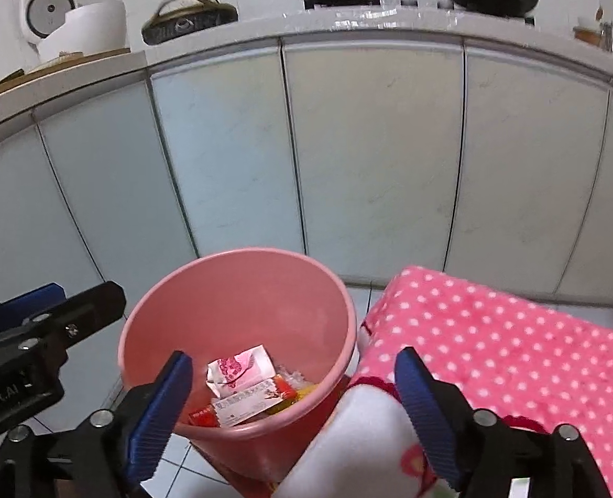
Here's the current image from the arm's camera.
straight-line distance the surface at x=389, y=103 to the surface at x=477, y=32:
265mm.
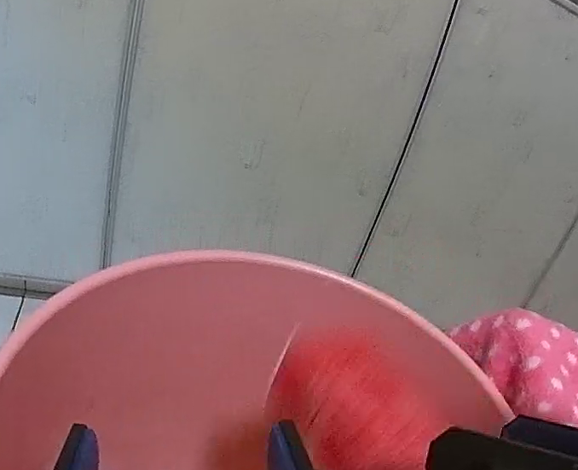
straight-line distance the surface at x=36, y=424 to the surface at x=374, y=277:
745mm.
